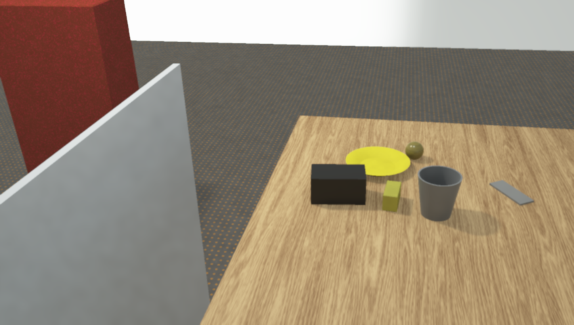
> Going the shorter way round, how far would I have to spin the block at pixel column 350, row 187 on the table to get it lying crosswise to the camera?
4°.
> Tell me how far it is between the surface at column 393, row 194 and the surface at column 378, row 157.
23 cm.
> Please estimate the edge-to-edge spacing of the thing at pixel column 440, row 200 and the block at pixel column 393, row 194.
4 cm.
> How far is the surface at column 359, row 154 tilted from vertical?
65°.
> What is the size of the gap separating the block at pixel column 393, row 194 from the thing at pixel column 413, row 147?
16 cm.
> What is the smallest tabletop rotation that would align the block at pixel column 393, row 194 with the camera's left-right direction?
73°.
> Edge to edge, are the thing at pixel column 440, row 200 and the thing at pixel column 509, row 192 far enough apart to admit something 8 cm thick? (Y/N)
Y.
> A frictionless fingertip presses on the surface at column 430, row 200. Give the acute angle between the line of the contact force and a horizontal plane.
8°.
